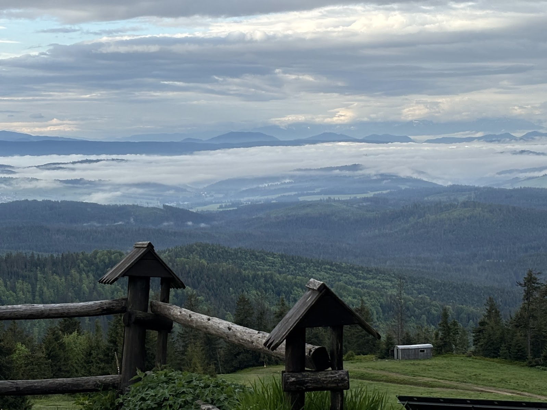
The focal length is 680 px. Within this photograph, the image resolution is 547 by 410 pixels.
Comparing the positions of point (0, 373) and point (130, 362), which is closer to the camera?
point (130, 362)

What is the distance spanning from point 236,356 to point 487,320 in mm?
28972

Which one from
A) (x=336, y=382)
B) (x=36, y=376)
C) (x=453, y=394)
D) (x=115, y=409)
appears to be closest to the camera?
(x=336, y=382)

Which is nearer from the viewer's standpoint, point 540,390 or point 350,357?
point 540,390

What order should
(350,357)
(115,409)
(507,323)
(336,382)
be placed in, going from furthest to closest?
1. (507,323)
2. (350,357)
3. (115,409)
4. (336,382)

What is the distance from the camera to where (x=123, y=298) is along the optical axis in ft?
38.8

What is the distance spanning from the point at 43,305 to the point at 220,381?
3.65m

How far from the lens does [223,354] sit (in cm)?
7412

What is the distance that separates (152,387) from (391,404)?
354 cm

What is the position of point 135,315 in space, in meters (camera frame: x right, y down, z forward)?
(-2.33, 1.86, 11.55)

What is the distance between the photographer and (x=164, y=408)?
955 cm

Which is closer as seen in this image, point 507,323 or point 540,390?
point 540,390

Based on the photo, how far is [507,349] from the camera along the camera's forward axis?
211 ft

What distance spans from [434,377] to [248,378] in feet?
57.7

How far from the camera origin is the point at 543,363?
2111 inches

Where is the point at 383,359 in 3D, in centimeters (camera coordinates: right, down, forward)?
(989, 1392, 6169)

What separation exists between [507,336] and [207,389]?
6325cm

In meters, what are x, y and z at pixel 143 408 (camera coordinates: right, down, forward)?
(-1.86, 2.93, 9.81)

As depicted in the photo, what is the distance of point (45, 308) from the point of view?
36.8ft

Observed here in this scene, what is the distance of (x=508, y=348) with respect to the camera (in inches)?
2547

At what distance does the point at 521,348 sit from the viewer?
2409 inches

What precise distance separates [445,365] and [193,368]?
19661 millimetres

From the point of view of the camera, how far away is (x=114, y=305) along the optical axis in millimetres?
11500
